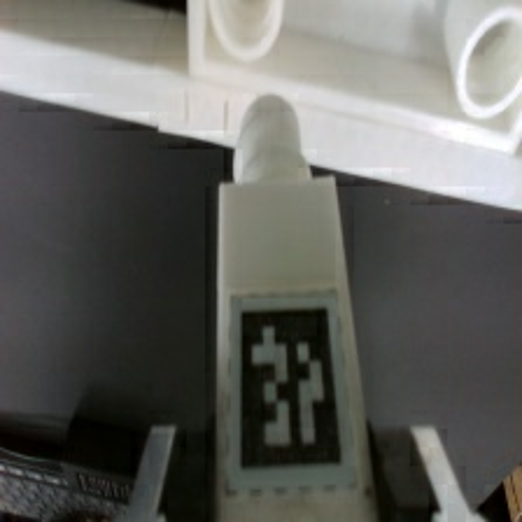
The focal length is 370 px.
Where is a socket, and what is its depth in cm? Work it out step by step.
Pixel: (241, 24)
Endpoints: (215, 31), (278, 31)
Size in the image = 278 - 215 = 63 px
Actual size ~ 2.8 cm
Distance = focal length * actual size / size in the image = 370 * 2.8 / 63 = 16.4 cm
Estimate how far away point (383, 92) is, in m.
0.181
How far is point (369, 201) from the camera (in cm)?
24.5
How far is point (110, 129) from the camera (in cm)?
23.1
